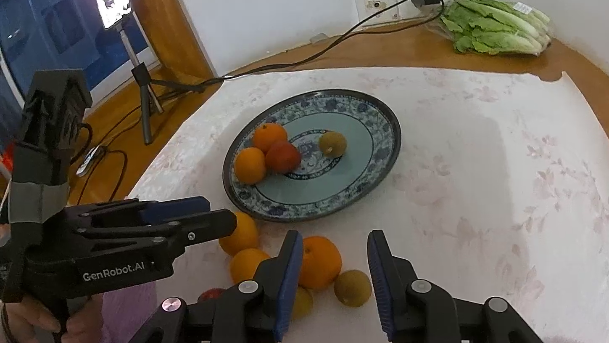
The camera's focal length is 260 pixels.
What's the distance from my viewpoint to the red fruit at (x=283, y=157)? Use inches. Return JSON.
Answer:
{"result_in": 8.8}
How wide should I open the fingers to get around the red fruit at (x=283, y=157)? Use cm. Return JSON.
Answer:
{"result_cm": 3.1}
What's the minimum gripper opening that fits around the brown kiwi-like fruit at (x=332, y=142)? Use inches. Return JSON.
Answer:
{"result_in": 1.0}
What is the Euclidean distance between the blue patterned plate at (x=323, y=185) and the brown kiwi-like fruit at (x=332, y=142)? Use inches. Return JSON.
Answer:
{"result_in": 1.6}
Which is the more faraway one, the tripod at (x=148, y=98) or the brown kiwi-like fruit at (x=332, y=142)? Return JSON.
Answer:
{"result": "tripod"}
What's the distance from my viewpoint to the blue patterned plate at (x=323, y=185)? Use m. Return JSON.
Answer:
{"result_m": 0.221}
